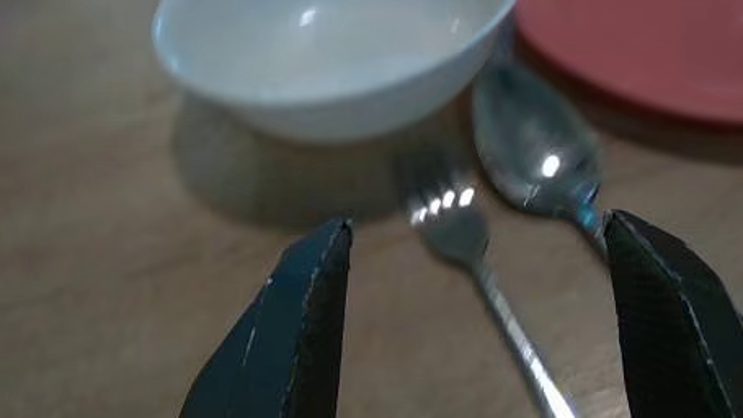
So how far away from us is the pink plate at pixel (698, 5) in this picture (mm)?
~298mm

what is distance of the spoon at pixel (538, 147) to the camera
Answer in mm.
~242mm

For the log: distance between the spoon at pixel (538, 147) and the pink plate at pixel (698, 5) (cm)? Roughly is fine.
~12cm

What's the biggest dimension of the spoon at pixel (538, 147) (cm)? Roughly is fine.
~7cm

